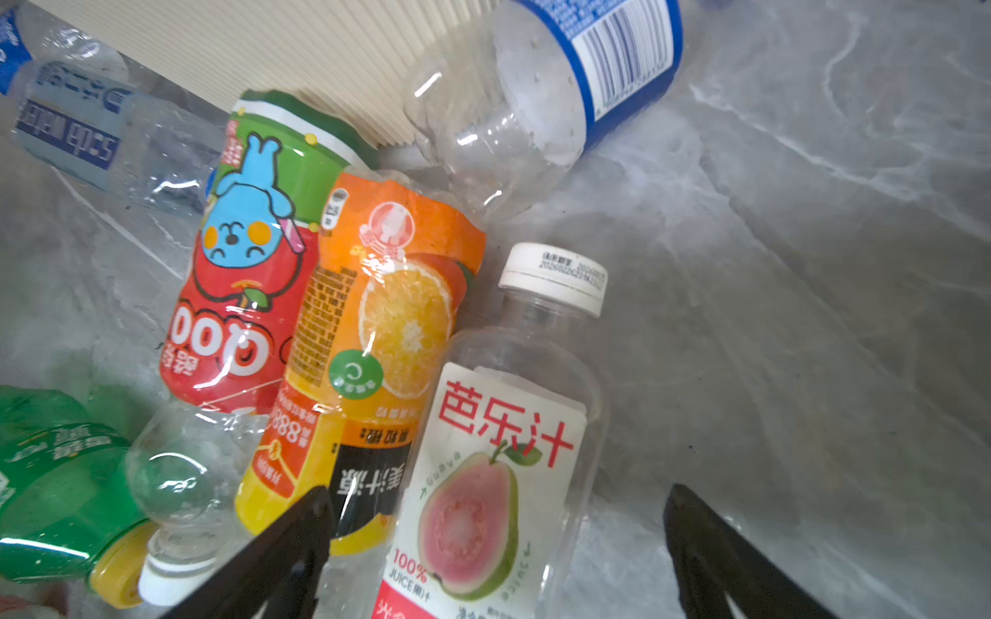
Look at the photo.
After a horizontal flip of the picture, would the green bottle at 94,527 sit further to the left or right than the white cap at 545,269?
right
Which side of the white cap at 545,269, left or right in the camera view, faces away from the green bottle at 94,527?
right
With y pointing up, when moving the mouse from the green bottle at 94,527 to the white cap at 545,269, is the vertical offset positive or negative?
positive
